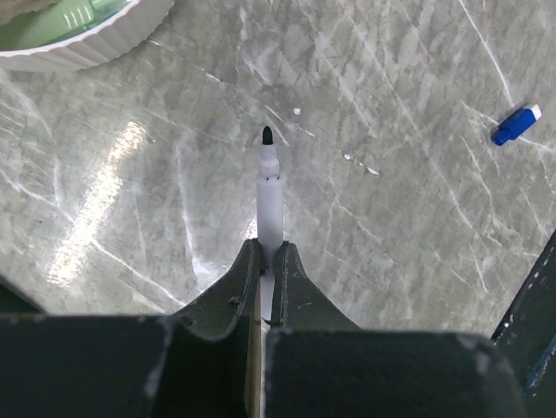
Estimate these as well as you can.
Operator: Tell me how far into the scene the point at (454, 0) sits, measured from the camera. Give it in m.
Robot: 0.261 m or so.
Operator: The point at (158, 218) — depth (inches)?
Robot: The point at (158, 218) sits about 9.8 in away.
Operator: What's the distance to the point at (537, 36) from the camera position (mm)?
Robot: 283 mm or so.
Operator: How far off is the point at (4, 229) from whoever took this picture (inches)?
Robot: Somewhere near 9.0 in.
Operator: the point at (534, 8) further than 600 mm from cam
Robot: nope
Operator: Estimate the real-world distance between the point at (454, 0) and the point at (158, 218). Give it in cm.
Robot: About 24.8 cm.
